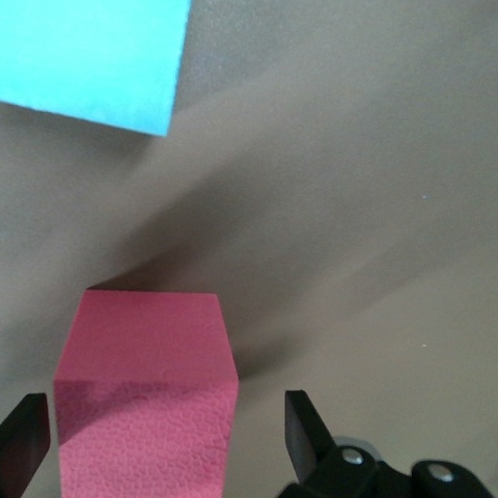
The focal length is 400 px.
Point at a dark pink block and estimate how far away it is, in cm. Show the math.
Pixel: (146, 379)
Edge pixels: (55, 394), (237, 394)
Size in pixels = 237 - 55 = 182 px
Actual size ≈ 5.9 cm
Depth = focal length × actual size / size in pixels = 400 × 5.9 / 182 = 13.0 cm
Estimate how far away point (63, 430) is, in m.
0.13
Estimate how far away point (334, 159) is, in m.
0.16
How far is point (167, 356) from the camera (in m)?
0.14
